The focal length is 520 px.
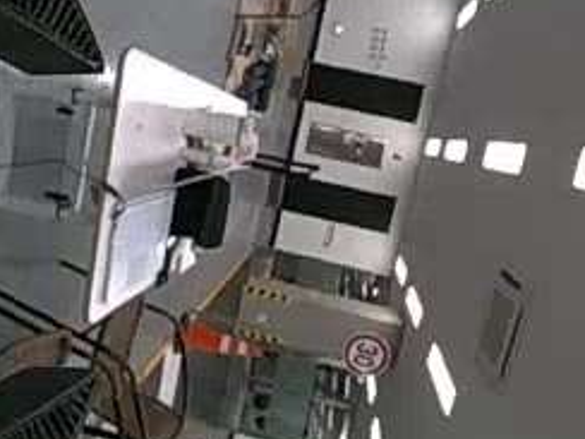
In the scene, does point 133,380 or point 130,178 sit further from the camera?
point 133,380

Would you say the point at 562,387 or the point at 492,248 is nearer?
the point at 562,387

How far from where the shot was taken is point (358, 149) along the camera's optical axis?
32.333 ft

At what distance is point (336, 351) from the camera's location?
8.27m

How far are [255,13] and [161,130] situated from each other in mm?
3994

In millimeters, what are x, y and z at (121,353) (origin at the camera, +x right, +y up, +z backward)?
(-674, -529, -2035)

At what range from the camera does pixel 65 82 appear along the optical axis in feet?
6.94

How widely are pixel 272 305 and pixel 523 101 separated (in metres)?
4.83

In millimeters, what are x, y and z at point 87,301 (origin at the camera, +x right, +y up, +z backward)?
(-439, -175, -1109)

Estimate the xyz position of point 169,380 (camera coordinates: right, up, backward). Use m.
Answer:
(-1.199, -1.564, -5.027)

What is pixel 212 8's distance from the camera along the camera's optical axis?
3.73 metres

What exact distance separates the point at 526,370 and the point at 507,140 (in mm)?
2549

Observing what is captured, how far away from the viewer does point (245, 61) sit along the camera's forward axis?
193.97 inches

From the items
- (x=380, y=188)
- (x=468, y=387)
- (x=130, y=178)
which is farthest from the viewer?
(x=380, y=188)

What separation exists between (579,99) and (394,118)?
6031 millimetres

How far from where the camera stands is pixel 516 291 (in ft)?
13.31

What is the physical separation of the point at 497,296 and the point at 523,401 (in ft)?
3.44

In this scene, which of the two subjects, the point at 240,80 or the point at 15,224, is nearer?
the point at 15,224

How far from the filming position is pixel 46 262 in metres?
2.23

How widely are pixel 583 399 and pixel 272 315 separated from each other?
580.4 centimetres

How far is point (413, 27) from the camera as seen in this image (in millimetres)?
9474

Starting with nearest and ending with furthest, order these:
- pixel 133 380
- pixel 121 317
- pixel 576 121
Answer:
pixel 133 380 → pixel 121 317 → pixel 576 121

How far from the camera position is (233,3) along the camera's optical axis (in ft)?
13.89
